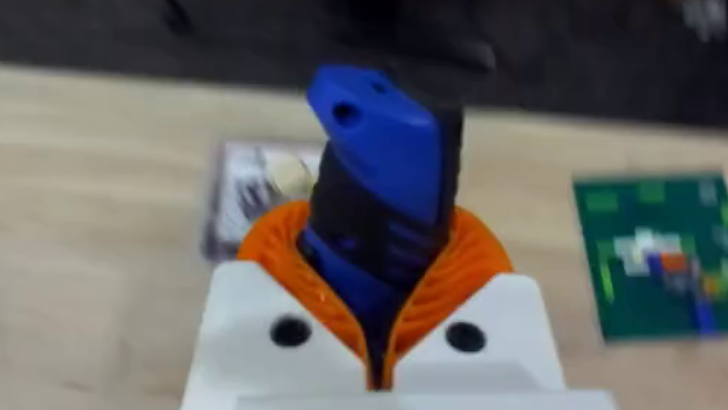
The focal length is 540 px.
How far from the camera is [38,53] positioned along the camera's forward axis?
5.434 feet

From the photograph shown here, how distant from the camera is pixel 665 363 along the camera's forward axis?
526 mm

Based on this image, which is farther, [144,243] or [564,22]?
[564,22]

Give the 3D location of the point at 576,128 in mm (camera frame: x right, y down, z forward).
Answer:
(239, -87, 602)

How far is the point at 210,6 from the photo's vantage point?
5.580ft

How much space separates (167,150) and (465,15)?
4.536 feet

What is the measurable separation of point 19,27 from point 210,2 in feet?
1.991

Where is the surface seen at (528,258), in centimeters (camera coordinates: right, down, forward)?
(16.9, 5.5, 55.5)

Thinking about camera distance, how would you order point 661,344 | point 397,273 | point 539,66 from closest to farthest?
point 397,273
point 661,344
point 539,66

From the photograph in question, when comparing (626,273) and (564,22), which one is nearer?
(626,273)

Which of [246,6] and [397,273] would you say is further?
[246,6]

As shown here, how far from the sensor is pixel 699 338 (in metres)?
0.534

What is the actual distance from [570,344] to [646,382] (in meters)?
0.078

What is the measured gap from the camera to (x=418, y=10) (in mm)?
1722

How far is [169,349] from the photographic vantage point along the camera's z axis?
1.695 ft

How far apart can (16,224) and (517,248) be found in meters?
0.517

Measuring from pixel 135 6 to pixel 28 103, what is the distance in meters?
1.284

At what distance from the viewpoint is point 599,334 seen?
1.749 ft

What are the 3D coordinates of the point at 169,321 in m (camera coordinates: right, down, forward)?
(-0.190, 0.114, 0.525)

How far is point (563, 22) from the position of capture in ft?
5.658

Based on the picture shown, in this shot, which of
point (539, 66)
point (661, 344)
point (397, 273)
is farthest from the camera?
point (539, 66)

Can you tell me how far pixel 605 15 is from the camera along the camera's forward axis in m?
1.737

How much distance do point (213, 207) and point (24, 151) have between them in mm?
217
